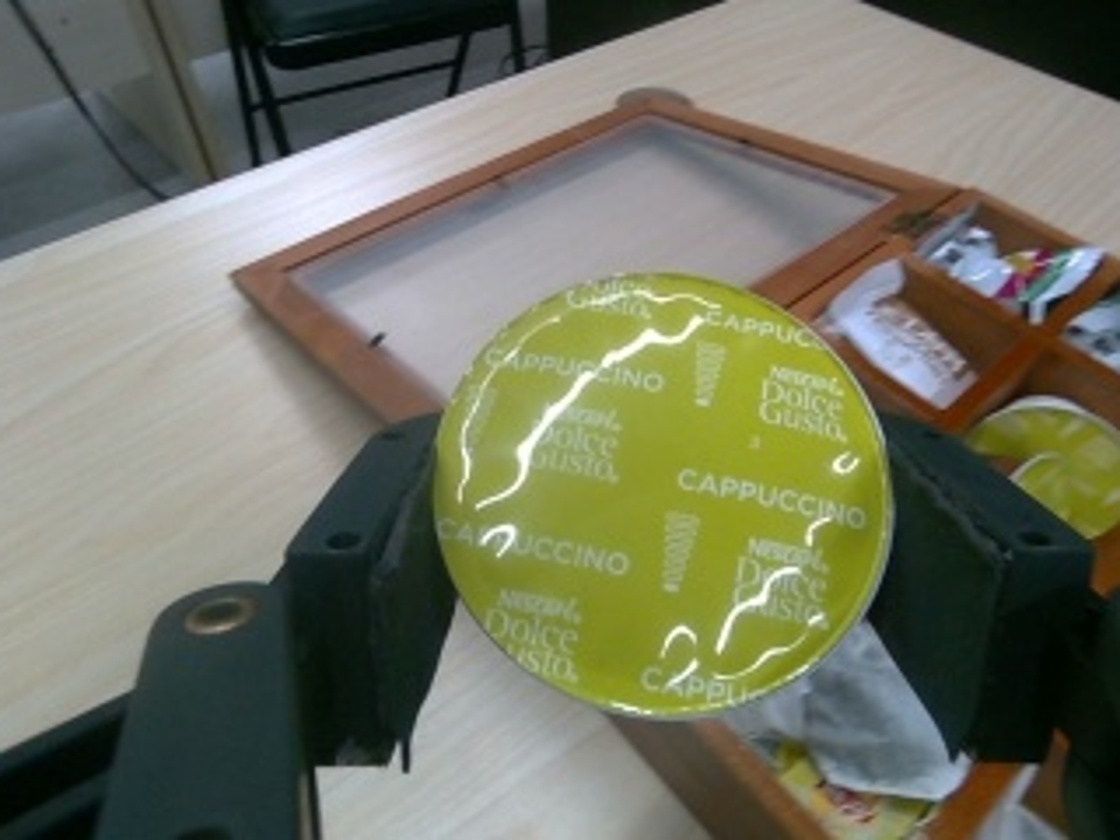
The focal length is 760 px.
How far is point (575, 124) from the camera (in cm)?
45.1
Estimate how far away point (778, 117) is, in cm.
46.7
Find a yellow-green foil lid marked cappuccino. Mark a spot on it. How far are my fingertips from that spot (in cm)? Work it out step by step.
Where the fingertips would meet: at (646, 470), depth ≈ 11.4 cm
Yellow-green foil lid marked cappuccino: at (659, 488), depth ≈ 8.4 cm
Forward = object depth - fingertip depth = 8.4 - 11.4 = -3.0 cm
Right of the fingertips ≈ -0.1 cm
Down from the fingertips ≈ 0.0 cm
Straight-line distance = √(forward² + right² + down²) = √((-3.0)² + (-0.1)² + 0.0²) = 3.0 cm
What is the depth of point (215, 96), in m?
1.533
